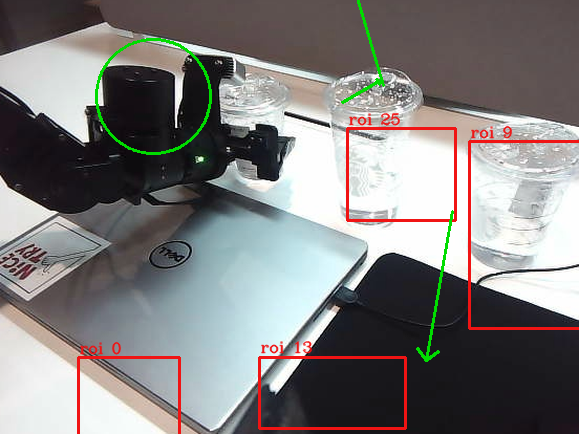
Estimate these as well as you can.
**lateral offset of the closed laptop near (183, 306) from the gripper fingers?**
left 118 mm

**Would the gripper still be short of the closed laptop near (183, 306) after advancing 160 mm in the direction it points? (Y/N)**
Y

